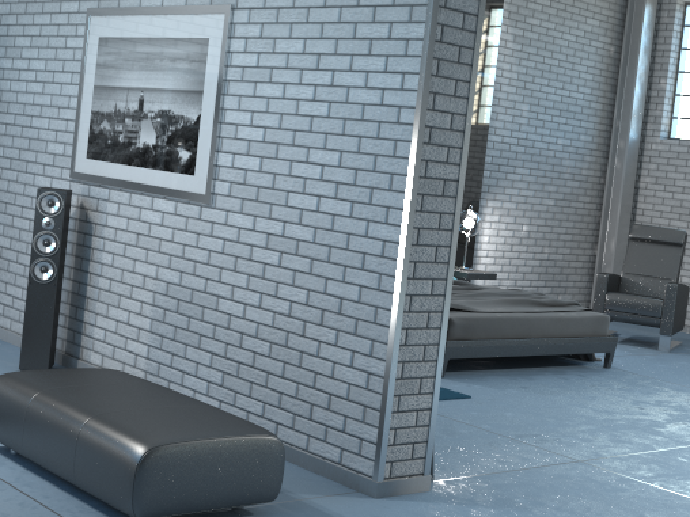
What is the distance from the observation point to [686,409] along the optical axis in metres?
8.00

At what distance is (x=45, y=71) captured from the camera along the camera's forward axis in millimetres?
7600

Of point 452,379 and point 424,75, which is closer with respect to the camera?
point 424,75

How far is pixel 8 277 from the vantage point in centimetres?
787

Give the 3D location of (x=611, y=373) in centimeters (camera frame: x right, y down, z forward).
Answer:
(205, 89, 917)

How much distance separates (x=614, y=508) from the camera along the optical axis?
536 centimetres

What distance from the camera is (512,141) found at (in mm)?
11974

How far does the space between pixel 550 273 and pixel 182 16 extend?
7074 millimetres

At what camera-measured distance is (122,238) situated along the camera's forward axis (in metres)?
6.81

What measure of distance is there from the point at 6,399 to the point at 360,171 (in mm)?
1762

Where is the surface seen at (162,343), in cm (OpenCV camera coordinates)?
(-96, 45, 646)

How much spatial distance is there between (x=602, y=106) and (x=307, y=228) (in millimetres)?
7975

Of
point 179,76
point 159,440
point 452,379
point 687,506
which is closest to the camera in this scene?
point 159,440

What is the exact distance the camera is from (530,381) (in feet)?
27.6

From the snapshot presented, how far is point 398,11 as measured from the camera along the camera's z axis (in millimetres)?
5129

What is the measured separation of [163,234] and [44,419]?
1819 mm

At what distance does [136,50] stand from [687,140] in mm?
7599

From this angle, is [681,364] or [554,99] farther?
[554,99]

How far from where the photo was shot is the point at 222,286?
6.06 metres

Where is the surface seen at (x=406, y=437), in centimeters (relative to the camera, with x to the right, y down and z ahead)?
(27, 77, 521)

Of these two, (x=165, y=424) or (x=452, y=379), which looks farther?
(x=452, y=379)

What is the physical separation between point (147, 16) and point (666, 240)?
252 inches

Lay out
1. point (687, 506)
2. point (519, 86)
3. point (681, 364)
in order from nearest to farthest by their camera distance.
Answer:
1. point (687, 506)
2. point (681, 364)
3. point (519, 86)
